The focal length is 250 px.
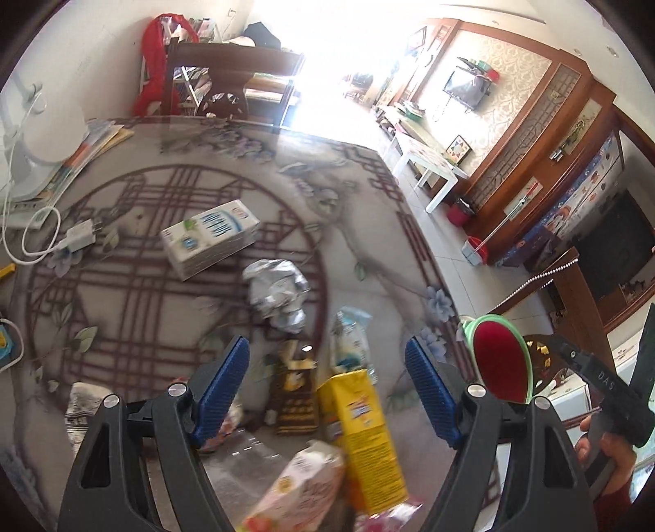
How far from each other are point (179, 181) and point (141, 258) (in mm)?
158

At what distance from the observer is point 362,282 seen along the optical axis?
34.8 cm

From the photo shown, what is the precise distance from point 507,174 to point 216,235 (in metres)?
2.556

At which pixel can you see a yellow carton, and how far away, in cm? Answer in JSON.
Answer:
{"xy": [360, 433], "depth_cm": 17.2}

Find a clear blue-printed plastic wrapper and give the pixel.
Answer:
(348, 339)

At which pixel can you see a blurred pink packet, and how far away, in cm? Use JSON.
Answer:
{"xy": [298, 491], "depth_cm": 12.2}

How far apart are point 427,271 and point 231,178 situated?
1.222 feet

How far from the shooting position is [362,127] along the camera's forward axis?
3015mm

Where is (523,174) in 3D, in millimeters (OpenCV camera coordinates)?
(1747, -907, 1601)

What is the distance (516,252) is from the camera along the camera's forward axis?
2.017 meters

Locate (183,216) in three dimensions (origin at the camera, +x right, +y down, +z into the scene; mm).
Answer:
(-200, -82, 301)

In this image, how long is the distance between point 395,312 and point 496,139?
2709 mm

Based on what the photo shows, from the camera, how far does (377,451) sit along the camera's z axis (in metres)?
0.164

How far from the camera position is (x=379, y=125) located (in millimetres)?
3383

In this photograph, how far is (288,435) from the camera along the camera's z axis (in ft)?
0.654

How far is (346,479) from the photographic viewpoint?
0.162 metres

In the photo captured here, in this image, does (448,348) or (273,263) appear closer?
(273,263)

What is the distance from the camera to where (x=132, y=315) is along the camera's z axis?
8.16 inches

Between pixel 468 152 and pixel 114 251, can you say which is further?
pixel 468 152

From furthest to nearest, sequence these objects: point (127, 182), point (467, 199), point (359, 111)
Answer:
point (359, 111) > point (467, 199) > point (127, 182)

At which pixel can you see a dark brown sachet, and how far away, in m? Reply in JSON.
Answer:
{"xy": [296, 388], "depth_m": 0.216}

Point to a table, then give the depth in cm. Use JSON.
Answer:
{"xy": [360, 228], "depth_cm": 41.6}

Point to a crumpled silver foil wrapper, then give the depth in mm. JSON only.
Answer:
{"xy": [278, 293], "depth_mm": 240}
